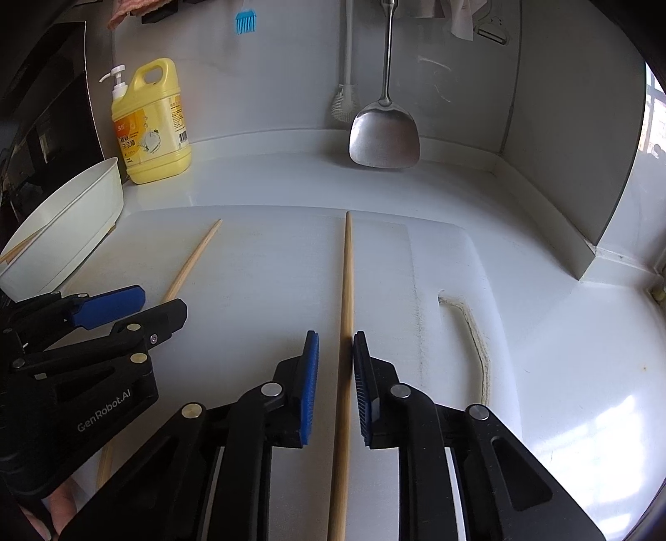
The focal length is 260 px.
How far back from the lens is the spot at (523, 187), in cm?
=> 28.1
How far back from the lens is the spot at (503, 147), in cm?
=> 32.9
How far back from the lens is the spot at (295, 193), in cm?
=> 26.7
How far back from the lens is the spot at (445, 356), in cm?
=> 12.8
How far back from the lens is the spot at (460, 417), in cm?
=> 6.7
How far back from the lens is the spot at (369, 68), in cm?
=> 27.5
